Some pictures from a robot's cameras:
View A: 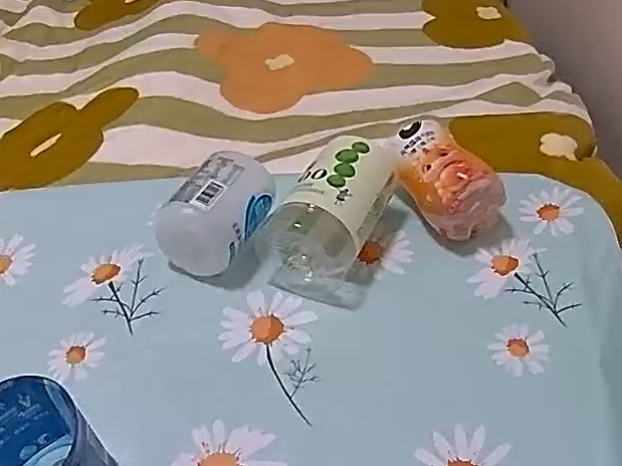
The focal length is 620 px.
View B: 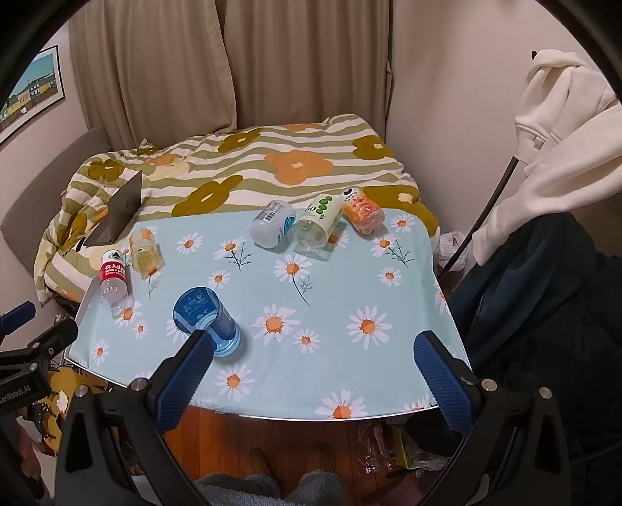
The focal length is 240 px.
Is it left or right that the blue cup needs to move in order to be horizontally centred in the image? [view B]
right
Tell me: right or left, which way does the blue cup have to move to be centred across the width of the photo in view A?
right
